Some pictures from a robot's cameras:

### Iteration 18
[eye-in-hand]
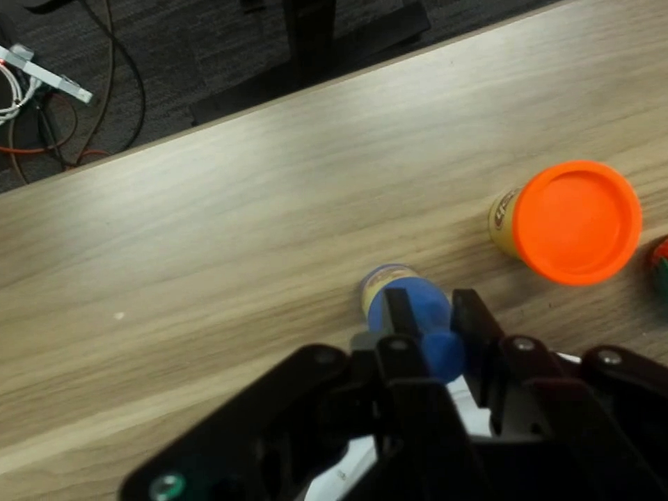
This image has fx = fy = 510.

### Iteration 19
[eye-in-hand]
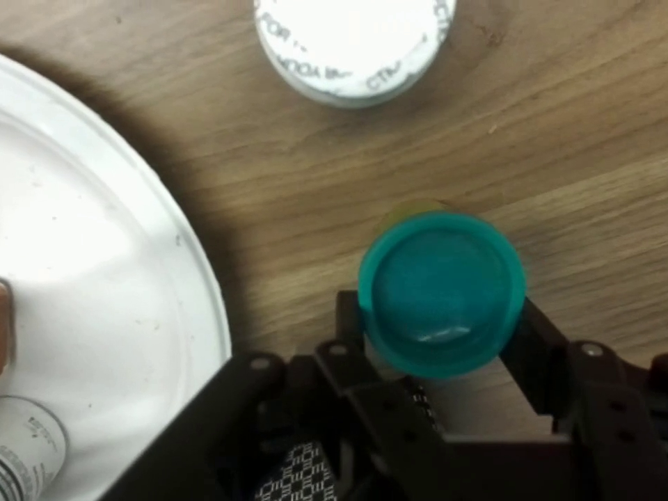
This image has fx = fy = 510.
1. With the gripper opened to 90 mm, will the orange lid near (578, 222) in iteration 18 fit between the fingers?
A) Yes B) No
A
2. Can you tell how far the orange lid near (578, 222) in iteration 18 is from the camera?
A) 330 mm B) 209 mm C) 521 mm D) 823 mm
B
